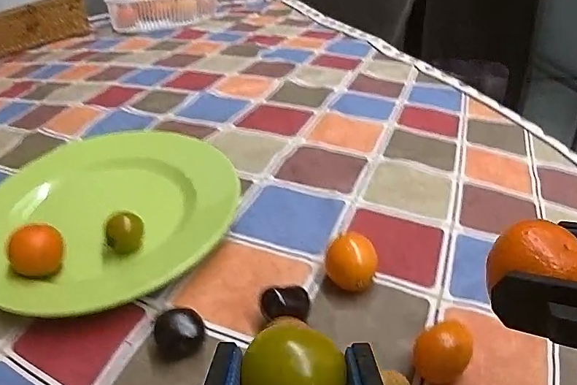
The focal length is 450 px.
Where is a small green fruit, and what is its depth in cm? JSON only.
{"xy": [125, 231], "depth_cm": 27.3}
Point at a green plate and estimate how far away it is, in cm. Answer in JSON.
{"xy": [152, 175], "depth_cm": 35.7}
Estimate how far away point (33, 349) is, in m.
0.227
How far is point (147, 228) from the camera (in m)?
0.307
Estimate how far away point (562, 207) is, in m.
0.342
